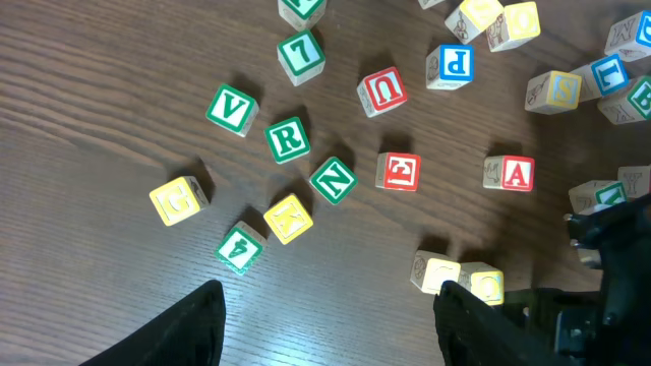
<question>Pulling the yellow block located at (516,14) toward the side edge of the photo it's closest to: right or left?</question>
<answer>Right.</answer>
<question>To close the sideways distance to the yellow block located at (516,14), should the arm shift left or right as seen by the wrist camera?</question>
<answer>Right.</answer>
